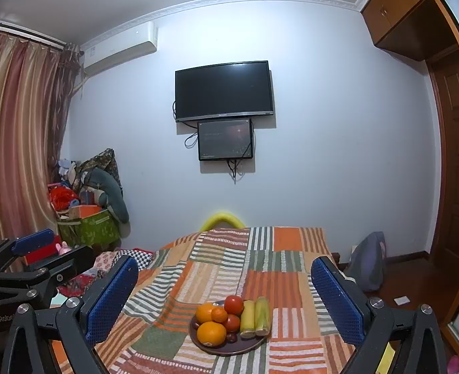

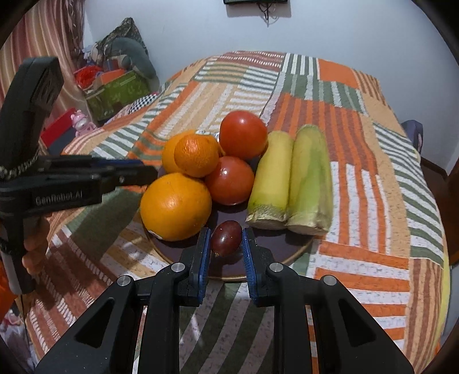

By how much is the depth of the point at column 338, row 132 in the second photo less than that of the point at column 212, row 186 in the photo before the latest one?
4.4 feet.

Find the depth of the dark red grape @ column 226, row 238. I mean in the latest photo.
~0.4 feet.

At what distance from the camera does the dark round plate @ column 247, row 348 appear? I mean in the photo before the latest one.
~1.1 feet.

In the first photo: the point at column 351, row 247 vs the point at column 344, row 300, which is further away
The point at column 351, row 247.

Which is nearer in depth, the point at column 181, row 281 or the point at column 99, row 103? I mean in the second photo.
The point at column 181, row 281.

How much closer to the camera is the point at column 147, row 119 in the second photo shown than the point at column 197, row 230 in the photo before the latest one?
4.2 feet.

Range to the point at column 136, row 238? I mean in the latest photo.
~0.5 feet.

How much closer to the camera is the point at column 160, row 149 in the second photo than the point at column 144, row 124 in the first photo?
4.4 feet.

